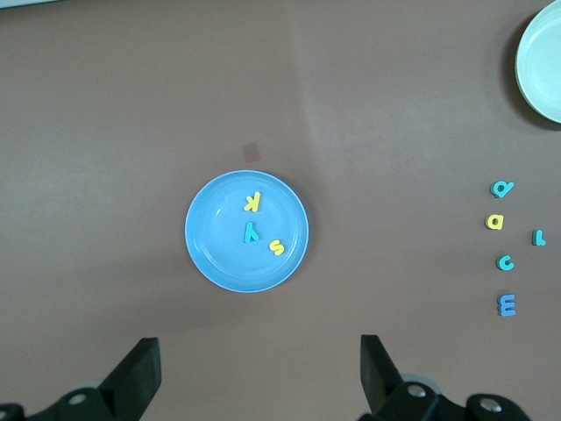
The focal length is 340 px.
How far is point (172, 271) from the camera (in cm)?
57.6
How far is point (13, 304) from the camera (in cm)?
58.2
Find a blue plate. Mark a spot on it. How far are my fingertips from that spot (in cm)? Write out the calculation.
Where the fingertips would meet: at (261, 342), depth ≈ 16.4 cm
Blue plate: at (242, 263), depth ≈ 56.7 cm
Ahead = object depth - fingertip depth = 56.7 - 16.4 = 40.3 cm
Right of the fingertips ≈ -5.8 cm
Down from the fingertips ≈ 2.0 cm
Total distance = √(ahead² + right² + down²) = √(40.3² + (-5.8)² + 2.0²) = 40.8 cm
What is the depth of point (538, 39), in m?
0.533
